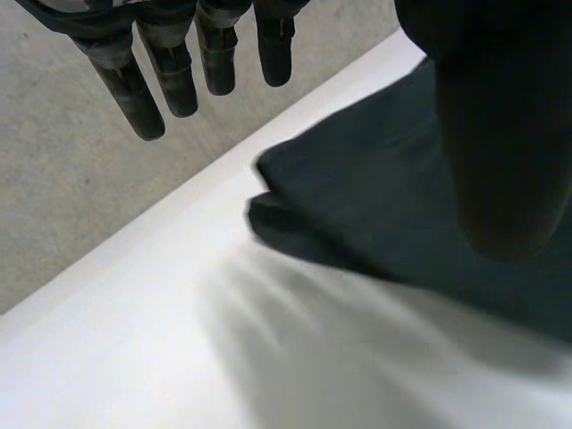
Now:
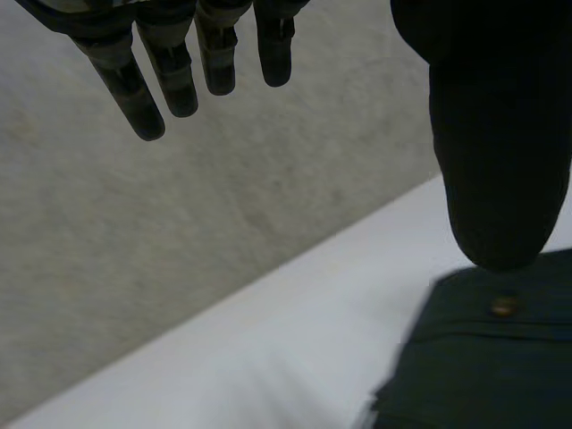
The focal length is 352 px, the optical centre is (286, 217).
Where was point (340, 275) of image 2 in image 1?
[282, 141]
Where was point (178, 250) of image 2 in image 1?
[120, 143]
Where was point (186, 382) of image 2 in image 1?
[146, 252]
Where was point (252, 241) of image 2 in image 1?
[196, 127]
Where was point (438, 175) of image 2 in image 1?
[379, 44]
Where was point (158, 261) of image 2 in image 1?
[101, 156]
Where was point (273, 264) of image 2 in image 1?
[221, 148]
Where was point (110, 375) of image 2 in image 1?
[78, 268]
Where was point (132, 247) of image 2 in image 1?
[70, 143]
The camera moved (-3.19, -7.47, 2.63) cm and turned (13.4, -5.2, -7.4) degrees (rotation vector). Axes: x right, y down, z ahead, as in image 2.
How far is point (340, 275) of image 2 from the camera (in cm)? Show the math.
In image 1: (282, 141)
Lens distortion: small
Without the rotation = (282, 141) rotated by (-13.4, 5.2, 7.4) degrees = (318, 226)
Shift in y = 226 - 275 = -49 px
Pixels from centre = 226 - 217 = 9 px
Depth = (focal length * move down - pixels from centre * move ahead) / shift = (352 * (-7.47) - 9 * 2.63) / (-49) = (-2629.44 - 23.67) / (-49) = -2653.11 / (-49) = 54.1 cm
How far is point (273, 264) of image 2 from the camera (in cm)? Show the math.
In image 1: (221, 148)
Lens distortion: small
Without the rotation = (221, 148) rotated by (-13.4, 5.2, 7.4) degrees = (258, 226)
Shift in y = 226 - 264 = -38 px
Pixels from centre = 226 - 217 = 9 px
Depth = (focal length * move down - pixels from centre * move ahead) / shift = (352 * (-7.47) - 9 * 2.63) / (-38) = (-2629.44 - 23.67) / (-38) = -2653.11 / (-38) = 69.8 cm
